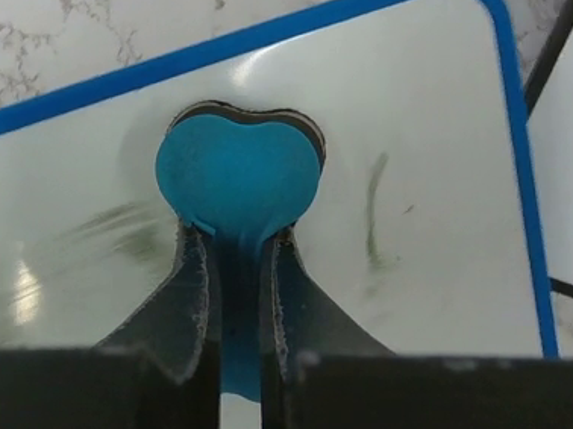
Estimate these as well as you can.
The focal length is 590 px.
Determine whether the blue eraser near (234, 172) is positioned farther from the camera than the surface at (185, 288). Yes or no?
Yes.
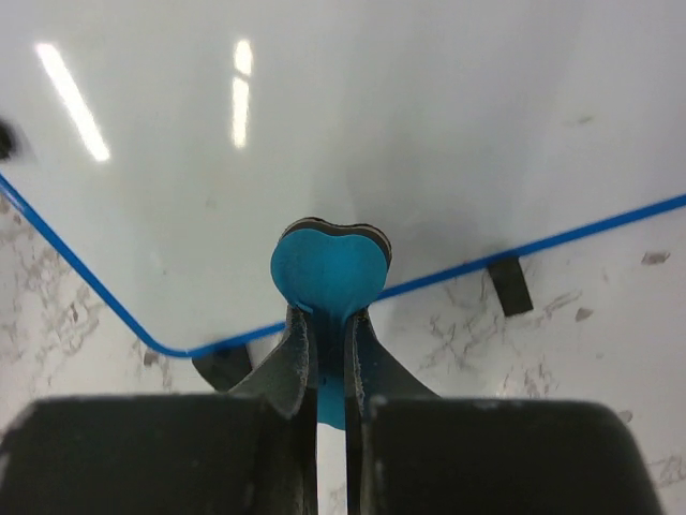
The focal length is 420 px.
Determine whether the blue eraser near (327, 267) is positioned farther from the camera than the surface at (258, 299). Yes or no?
No.
